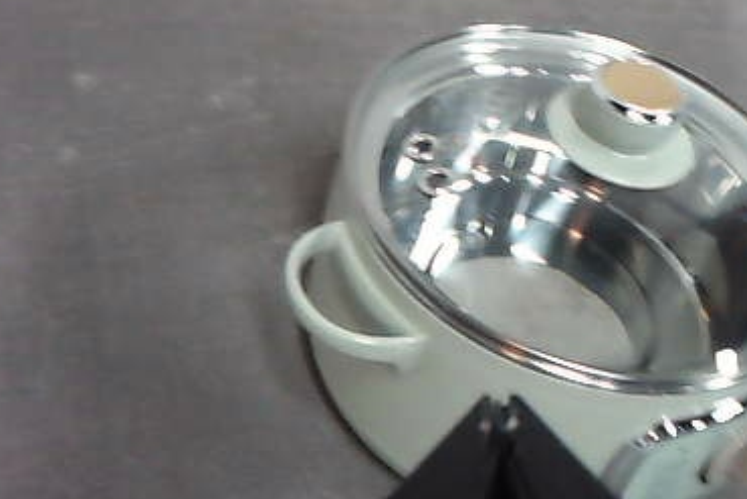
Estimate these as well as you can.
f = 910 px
**the pot near x=445, y=372 less than 40cm from the end effector fingertips**
yep

